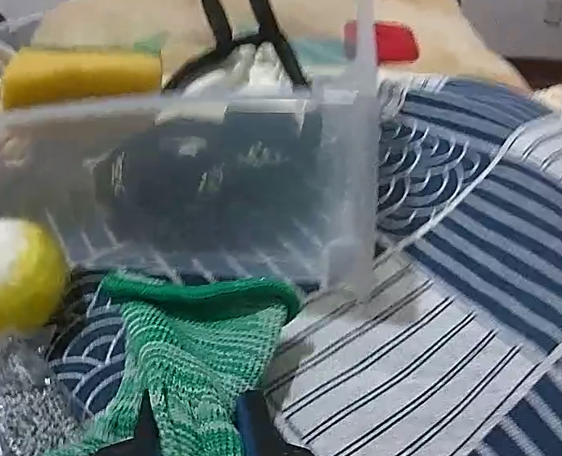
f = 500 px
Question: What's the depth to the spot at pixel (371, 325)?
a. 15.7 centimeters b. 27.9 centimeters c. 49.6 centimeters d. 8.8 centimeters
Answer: a. 15.7 centimeters

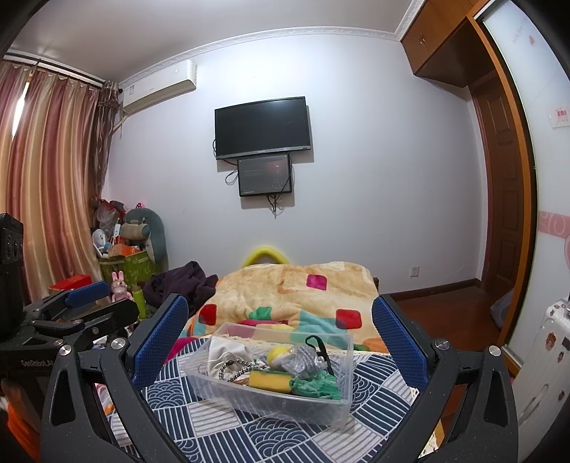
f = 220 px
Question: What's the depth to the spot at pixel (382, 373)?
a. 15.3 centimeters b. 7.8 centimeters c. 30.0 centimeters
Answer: c. 30.0 centimeters

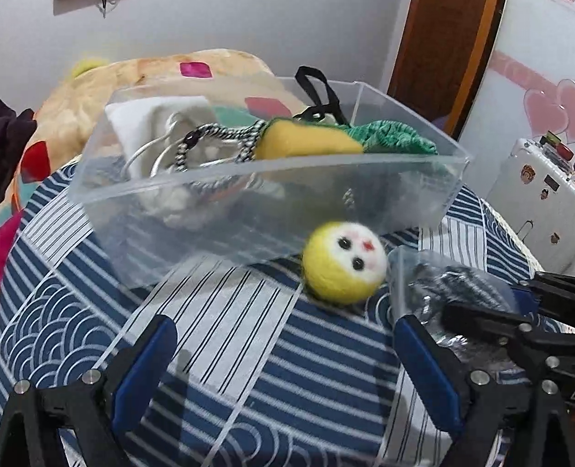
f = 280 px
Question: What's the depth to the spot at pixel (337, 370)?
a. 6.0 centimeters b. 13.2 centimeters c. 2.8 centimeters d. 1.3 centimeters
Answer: b. 13.2 centimeters

